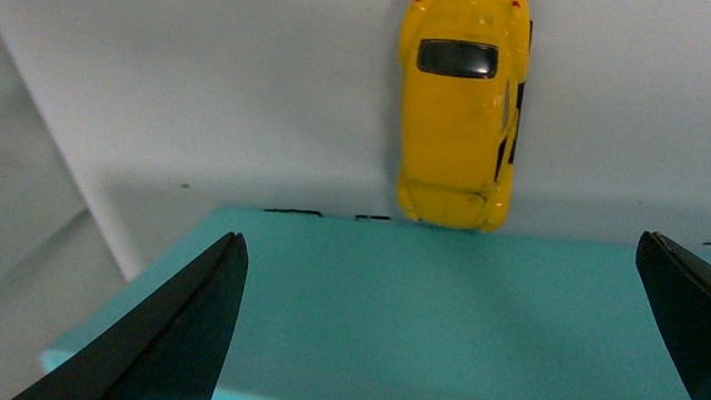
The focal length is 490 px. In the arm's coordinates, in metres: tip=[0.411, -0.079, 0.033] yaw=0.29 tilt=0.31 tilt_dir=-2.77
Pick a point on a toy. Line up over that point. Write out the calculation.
Toy: at (464, 96)
Where the gripper would land: (482, 96)
Offset right in the image ≈ -0.006 m
Offset up in the image ≈ -0.001 m
Image right, in the arm's axes = (cos(yaw), sin(yaw)) = (cos(0.29), sin(0.29)) = (0.958, 0.286)
Image up, in the arm's axes = (-sin(yaw), cos(yaw)) = (-0.286, 0.958)
Move = offset right × image right + offset up × image up = -0.006 × (0.958, 0.286) + (-0.001) × (-0.286, 0.958) = (-0.005, -0.003) m
New position = tip + move = (0.411, -0.079) + (-0.005, -0.003) = (0.406, -0.082) m
Length of the move = √((-0.005)² + (-0.003)²) = 0.006 m
Lined up to begin with (within 0.02 m)? 0.006 < 0.02, so yes
